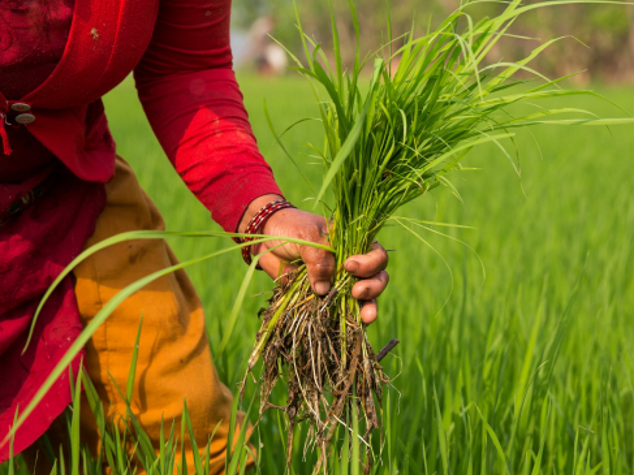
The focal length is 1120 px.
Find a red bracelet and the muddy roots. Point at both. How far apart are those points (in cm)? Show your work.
Red bracelet: pixel (259, 225), depth ≈ 96.4 cm
Muddy roots: pixel (319, 366), depth ≈ 94.5 cm
Offset in the image plane ≈ 13.1 cm
Depth offset = 96.4 - 94.5 = 1.9 cm
Total distance = sqrt(offset in the image plane^2 + depth offset^2) = sqrt(13.1^2 + 1.9^2) = 13.2 cm
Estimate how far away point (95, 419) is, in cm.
101.1
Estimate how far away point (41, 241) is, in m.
0.985
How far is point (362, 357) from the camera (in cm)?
95.0
